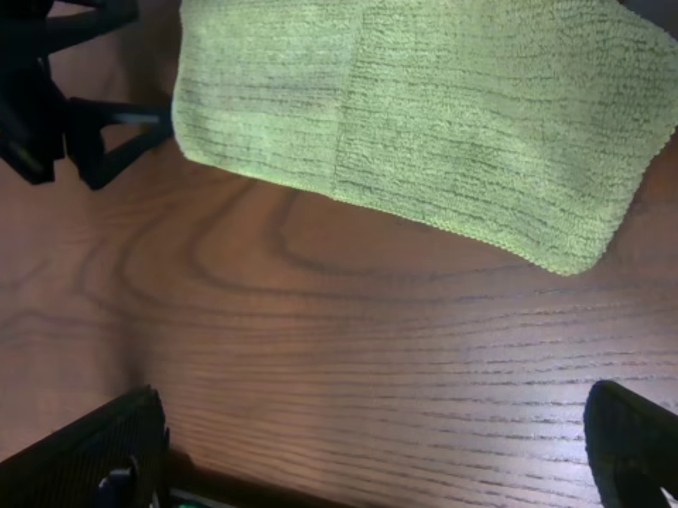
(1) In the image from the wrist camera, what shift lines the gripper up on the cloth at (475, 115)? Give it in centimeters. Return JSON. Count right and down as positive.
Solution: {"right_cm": 4.6, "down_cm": -4.3}
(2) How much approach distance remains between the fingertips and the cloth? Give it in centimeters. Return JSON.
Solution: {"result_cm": 13.0}
